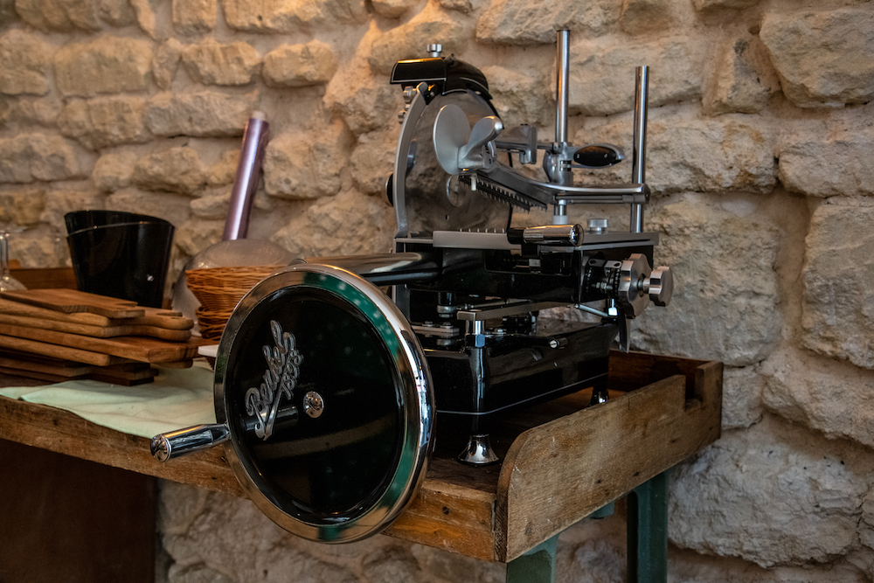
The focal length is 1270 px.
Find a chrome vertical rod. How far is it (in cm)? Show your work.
Position in the image: (562, 121)
Edge pixels: (560, 223), (562, 31)
Size in the image = √((562 - 560)² + (223 - 31)²) = 192 px
Physical size ≈ 29.9 cm
Depth = focal length × physical size / size in the image = 1270 × 29.9 / 192 = 197.8 cm
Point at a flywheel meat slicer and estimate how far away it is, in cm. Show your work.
Position in the image: (441, 317)
Edge pixels: (249, 496), (644, 69)
Size in the image = √((644 - 249)² + (496 - 69)²) = 582 px
Physical size ≈ 79.0 cm
Depth = focal length × physical size / size in the image = 1270 × 79.0 / 582 = 172.4 cm
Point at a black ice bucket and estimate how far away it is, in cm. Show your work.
Position in the image: (120, 254)
Edge pixels: (66, 227), (166, 277)
Size in the image = √((166 - 66)² + (277 - 227)²) = 112 px
Physical size ≈ 20.4 cm
Depth = focal length × physical size / size in the image = 1270 × 20.4 / 112 = 231.3 cm
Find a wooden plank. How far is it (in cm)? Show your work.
Position in the image: (600, 457)
Edge pixels: (497, 518), (721, 384)
Size in the image = √((721 - 497)² + (518 - 384)²) = 261 px
Physical size ≈ 35.3 cm
Depth = focal length × physical size / size in the image = 1270 × 35.3 / 261 = 171.8 cm
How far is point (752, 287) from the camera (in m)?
2.093
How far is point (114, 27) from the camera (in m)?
2.860
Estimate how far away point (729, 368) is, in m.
2.128
